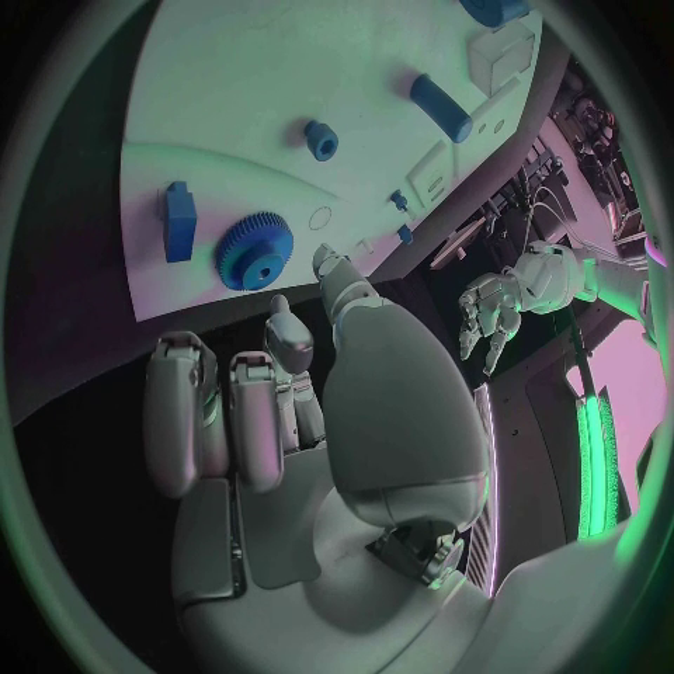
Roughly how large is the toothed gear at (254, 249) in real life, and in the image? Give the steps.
Physical span ≈ 4.6 cm
Edge pixels: (254, 215), (254, 289)
Span in pixels = 289 − 215 = 74 px
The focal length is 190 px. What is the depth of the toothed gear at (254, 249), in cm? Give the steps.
Depth = focal length × physical span / span in pixels = 190 × 4.6 / 74 = 11.8 cm
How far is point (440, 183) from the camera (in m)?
0.197
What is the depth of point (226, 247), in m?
0.108
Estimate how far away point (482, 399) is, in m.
2.014
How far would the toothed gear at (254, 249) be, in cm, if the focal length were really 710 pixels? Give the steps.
Depth = focal length × physical span / span in pixels = 710 × 4.6 / 74 = 44.1 cm
